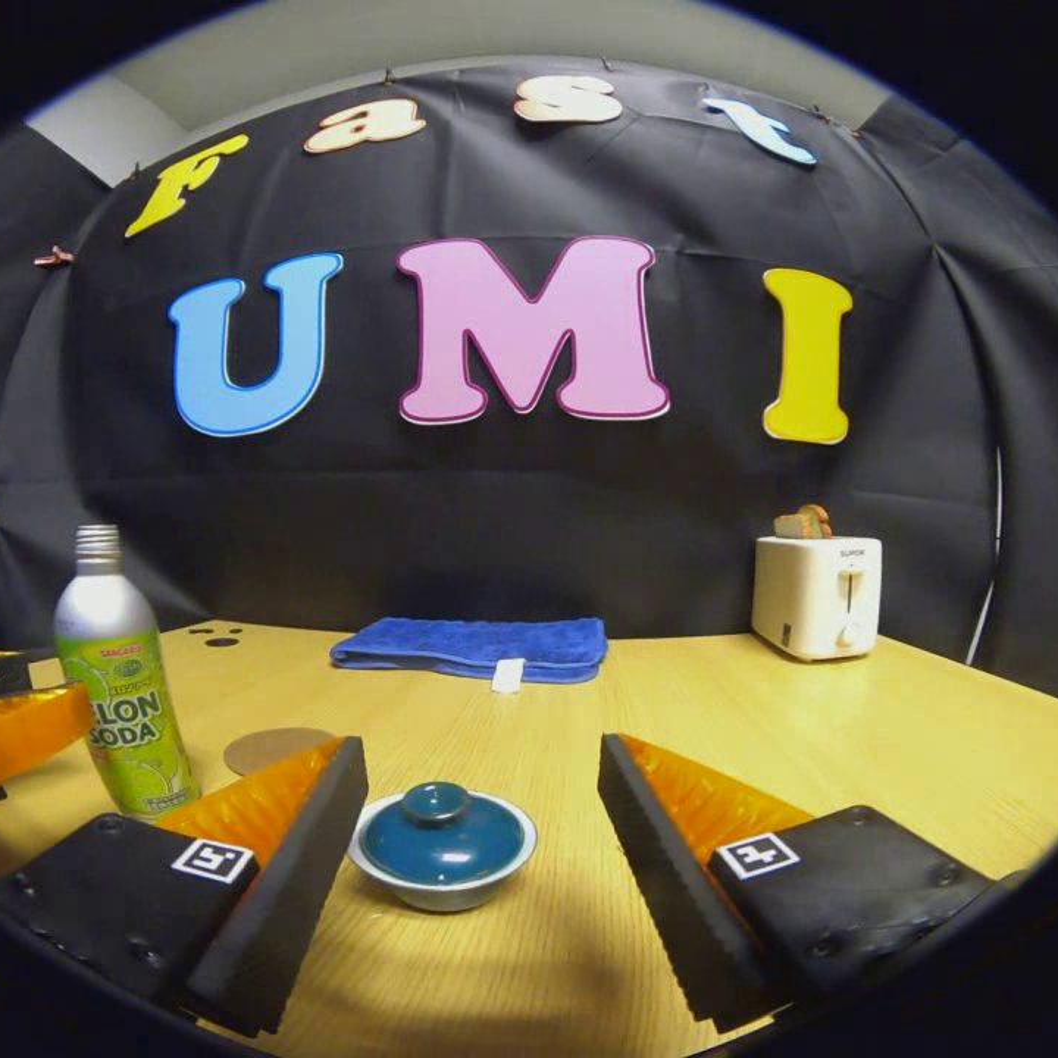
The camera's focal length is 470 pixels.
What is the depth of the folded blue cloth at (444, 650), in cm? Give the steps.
True size ≈ 35.3 cm
Edge pixels: (332, 650), (604, 650)
Size in the image = 604 − 332 = 272 px
Depth = focal length × true size ÷ size in the image = 470 × 35.3 ÷ 272 = 61.0 cm
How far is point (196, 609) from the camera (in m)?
0.777
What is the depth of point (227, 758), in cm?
28.7
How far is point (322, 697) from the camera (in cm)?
46.1
